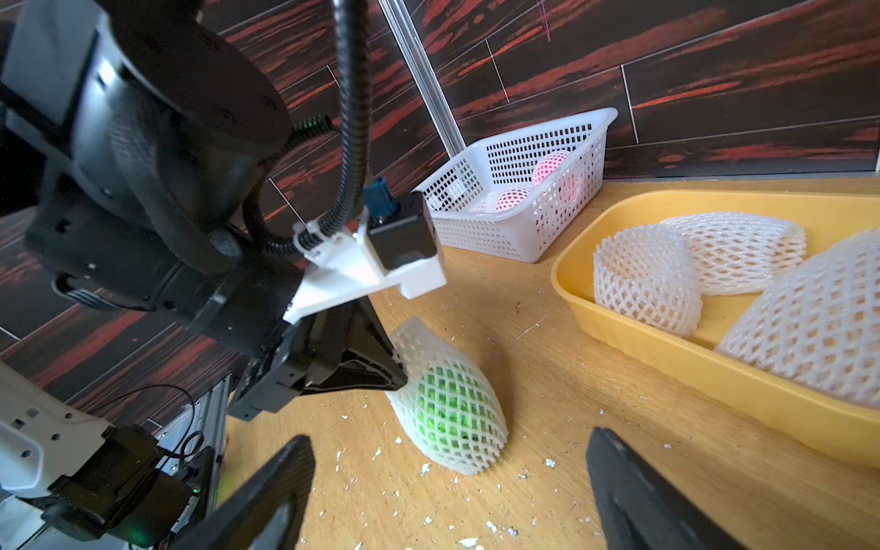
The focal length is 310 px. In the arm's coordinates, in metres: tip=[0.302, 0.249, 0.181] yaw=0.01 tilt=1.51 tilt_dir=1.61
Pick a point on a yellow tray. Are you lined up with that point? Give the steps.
Yellow tray: at (768, 399)
Spot straight below the gripper: below the picture
Offset right in the picture ≈ 0.139 m
Offset up in the picture ≈ 0.061 m
Picture right, in the arm's axes = (cos(yaw), sin(yaw)) = (cos(0.01), sin(0.01)) = (1.000, 0.010)
Picture up, in the arm's axes = (-sin(yaw), cos(yaw)) = (-0.010, 1.000)
Move = offset right × picture right + offset up × picture up = 0.139 × (1.000, 0.010) + 0.061 × (-0.010, 1.000) = (0.138, 0.062) m
Target = tip + move = (0.302, 0.249) + (0.138, 0.062) = (0.440, 0.311) m
Length of the move = √(0.138² + 0.062²) = 0.151 m
Lined up (within 0.02 m)? 0.151 ≥ 0.02, so no
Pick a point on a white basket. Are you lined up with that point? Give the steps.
White basket: at (514, 233)
Spot straight below the gripper: below the picture
Offset right in the picture ≈ 0.047 m
Offset up in the picture ≈ 0.311 m
Picture right, in the arm's axes = (cos(yaw), sin(yaw)) = (cos(0.01), sin(0.01)) = (1.000, 0.010)
Picture up, in the arm's axes = (-sin(yaw), cos(yaw)) = (-0.010, 1.000)
Move = offset right × picture right + offset up × picture up = 0.047 × (1.000, 0.010) + 0.311 × (-0.010, 1.000) = (0.044, 0.311) m
Target = tip + move = (0.302, 0.249) + (0.044, 0.311) = (0.346, 0.560) m
Length of the move = √(0.044² + 0.311²) = 0.314 m
Lined up (within 0.02 m)? 0.314 ≥ 0.02, so no
